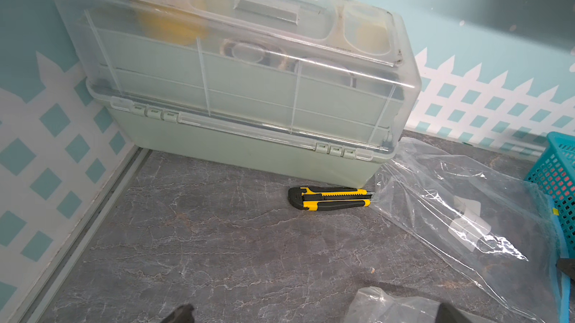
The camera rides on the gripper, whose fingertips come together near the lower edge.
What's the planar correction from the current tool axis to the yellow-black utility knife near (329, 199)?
2.8 cm right and 11.6 cm down
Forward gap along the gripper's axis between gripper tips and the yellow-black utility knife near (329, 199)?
28.9 cm
